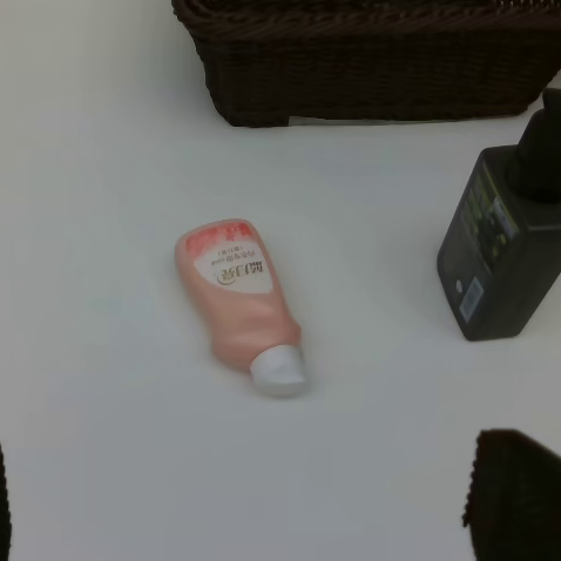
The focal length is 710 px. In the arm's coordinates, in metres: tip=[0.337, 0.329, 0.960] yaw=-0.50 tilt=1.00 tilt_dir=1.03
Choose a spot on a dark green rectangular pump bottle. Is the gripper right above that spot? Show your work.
Dark green rectangular pump bottle: pixel (519, 225)
Going straight down, the gripper lands: below the picture
Error right in the picture ≈ 0.150 m
Error up in the picture ≈ 0.171 m
Picture right, in the arm's axes = (cos(yaw), sin(yaw)) = (cos(-0.50), sin(-0.50)) = (0.878, -0.479)
Picture up, in the arm's axes = (-sin(yaw), cos(yaw)) = (0.479, 0.878)
Move = error right × picture right + error up × picture up = 0.150 × (0.878, -0.479) + 0.171 × (0.479, 0.878) = (0.214, 0.078) m
Target = tip + move = (0.337, 0.329) + (0.214, 0.078) = (0.551, 0.407) m
Distance to move = √(0.214² + 0.078²) = 0.228 m
Lined up (within 0.02 m)? 0.228 ≥ 0.02, so no
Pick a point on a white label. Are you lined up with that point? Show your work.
White label: pixel (234, 267)
Going straight down, the gripper lands: below the picture
Error right in the picture ≈ 0.019 m
Error up in the picture ≈ 0.196 m
Picture right, in the arm's axes = (cos(yaw), sin(yaw)) = (cos(-0.50), sin(-0.50)) = (0.878, -0.479)
Picture up, in the arm's axes = (-sin(yaw), cos(yaw)) = (0.479, 0.878)
Move = error right × picture right + error up × picture up = 0.019 × (0.878, -0.479) + 0.196 × (0.479, 0.878) = (0.111, 0.163) m
Target = tip + move = (0.337, 0.329) + (0.111, 0.163) = (0.448, 0.492) m
Distance to move = √(0.111² + 0.163²) = 0.197 m
Lined up (within 0.02 m)? 0.197 ≥ 0.02, so no
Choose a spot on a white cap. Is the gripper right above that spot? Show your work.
White cap: pixel (278, 376)
Going straight down, the gripper lands: below the picture
Error right in the picture ≈ 0.042 m
Error up in the picture ≈ 0.128 m
Picture right, in the arm's axes = (cos(yaw), sin(yaw)) = (cos(-0.50), sin(-0.50)) = (0.878, -0.479)
Picture up, in the arm's axes = (-sin(yaw), cos(yaw)) = (0.479, 0.878)
Move = error right × picture right + error up × picture up = 0.042 × (0.878, -0.479) + 0.128 × (0.479, 0.878) = (0.098, 0.092) m
Target = tip + move = (0.337, 0.329) + (0.098, 0.092) = (0.435, 0.421) m
Distance to move = √(0.098² + 0.092²) = 0.134 m
Lined up (within 0.02 m)? 0.134 ≥ 0.02, so no
